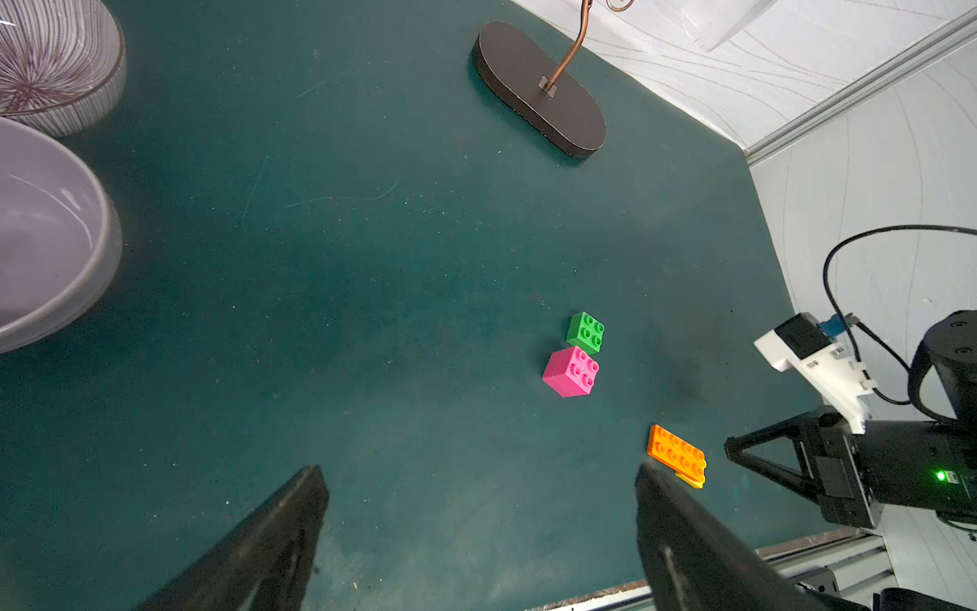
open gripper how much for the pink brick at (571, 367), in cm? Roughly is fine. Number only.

5

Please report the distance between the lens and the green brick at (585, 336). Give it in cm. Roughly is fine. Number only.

36

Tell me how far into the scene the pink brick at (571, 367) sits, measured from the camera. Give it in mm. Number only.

315

